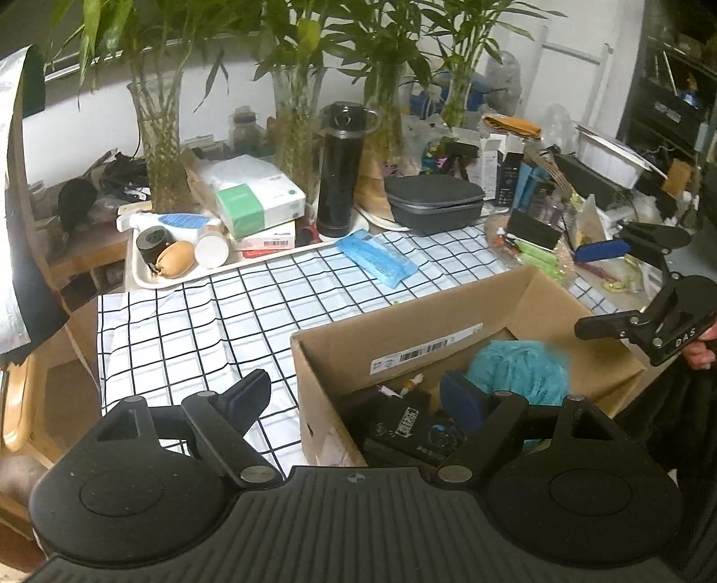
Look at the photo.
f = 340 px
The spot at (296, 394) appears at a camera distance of 36 cm.
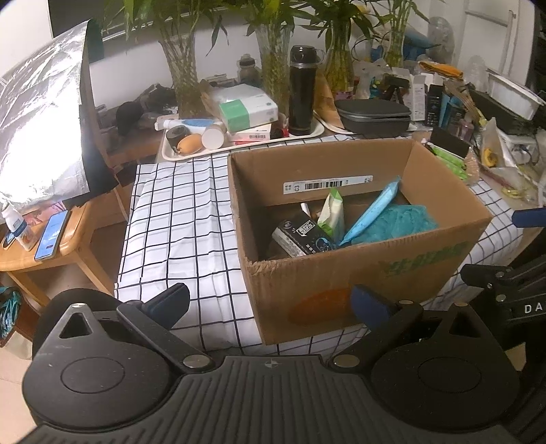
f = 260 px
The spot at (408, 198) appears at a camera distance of 33 cm.
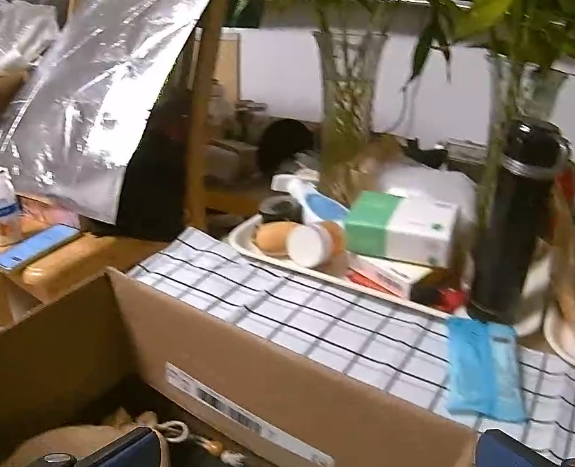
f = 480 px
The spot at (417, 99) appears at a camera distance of 119 cm.
